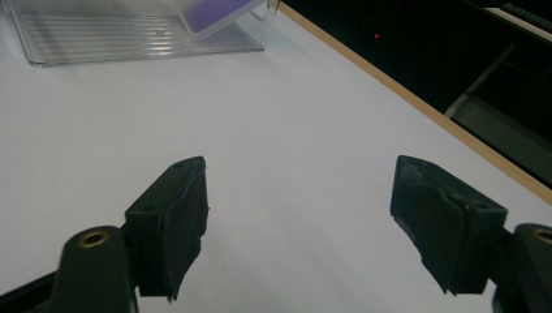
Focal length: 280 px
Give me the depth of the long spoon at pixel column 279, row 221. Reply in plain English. This image doesn't seem to have a long spoon in it.
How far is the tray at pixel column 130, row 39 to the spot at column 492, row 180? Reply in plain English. Roughly 43.4cm in a straight line.
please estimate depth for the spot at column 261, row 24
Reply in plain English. Approximately 43.3cm.
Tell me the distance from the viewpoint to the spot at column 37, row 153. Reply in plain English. Around 17.8cm.
